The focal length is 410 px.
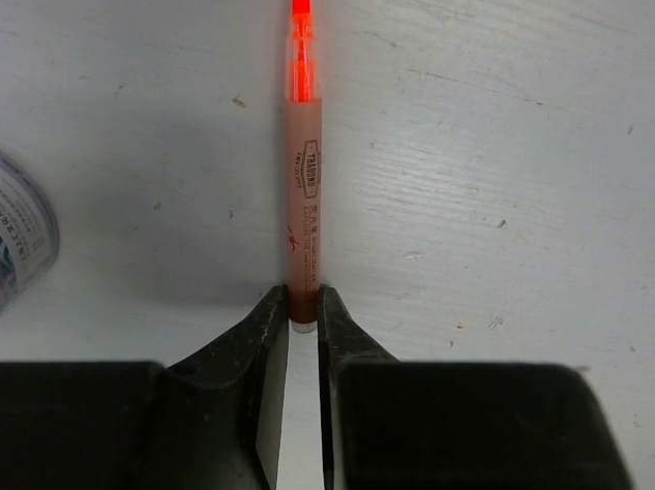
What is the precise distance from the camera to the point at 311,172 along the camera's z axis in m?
0.120

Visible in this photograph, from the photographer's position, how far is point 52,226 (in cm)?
12.7

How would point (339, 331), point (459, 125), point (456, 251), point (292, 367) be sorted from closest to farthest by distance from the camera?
point (339, 331)
point (459, 125)
point (456, 251)
point (292, 367)

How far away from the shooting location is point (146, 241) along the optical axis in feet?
0.442

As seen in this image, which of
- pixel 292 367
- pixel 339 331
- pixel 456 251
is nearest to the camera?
pixel 339 331

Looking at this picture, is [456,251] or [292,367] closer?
[456,251]

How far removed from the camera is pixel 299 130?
11.4 cm

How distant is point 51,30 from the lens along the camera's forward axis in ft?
0.337

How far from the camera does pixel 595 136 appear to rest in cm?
12.7

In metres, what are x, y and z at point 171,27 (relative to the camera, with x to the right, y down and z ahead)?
(-0.041, -0.057, 0.104)

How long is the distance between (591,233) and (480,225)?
0.041 m

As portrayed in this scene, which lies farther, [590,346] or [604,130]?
[590,346]

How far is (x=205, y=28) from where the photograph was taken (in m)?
0.105

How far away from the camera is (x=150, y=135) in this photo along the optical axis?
0.386 ft

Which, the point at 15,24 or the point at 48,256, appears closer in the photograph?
the point at 15,24

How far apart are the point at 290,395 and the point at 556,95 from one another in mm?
149

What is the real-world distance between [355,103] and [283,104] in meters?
0.021

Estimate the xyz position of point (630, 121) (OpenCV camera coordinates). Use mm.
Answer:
(93, -38, 125)

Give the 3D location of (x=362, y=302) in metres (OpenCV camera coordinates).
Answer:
(0.013, 0.022, 0.153)

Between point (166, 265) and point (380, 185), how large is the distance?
0.078 metres

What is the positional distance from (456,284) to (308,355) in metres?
0.065

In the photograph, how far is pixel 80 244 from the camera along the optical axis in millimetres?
134

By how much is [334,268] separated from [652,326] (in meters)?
0.137
